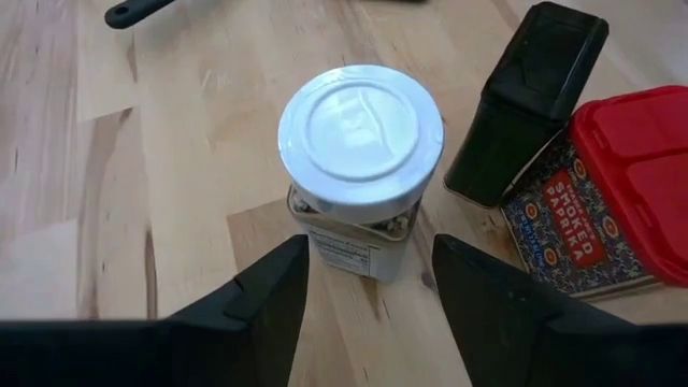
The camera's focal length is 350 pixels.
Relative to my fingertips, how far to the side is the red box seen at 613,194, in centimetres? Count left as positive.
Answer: -7.7
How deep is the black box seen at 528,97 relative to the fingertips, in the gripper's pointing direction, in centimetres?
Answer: 3.7
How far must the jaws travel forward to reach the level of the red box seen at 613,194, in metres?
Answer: 0.011
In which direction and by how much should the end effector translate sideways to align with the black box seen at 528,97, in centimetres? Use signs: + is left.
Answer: -5.6
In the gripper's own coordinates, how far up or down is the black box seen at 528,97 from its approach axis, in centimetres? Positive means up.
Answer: 4.4
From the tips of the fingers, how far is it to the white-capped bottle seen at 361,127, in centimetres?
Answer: 4.1
